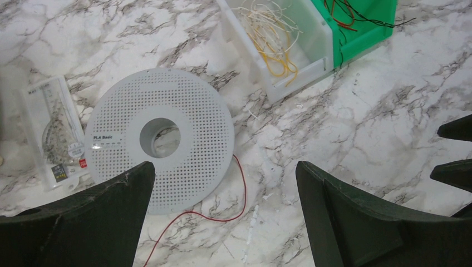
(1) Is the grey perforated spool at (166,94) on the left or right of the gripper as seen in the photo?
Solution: left
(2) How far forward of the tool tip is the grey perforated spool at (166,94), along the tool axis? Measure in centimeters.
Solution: 17.7 cm
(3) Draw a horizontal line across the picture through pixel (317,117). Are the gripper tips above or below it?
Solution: below
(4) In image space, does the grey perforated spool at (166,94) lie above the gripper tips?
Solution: yes
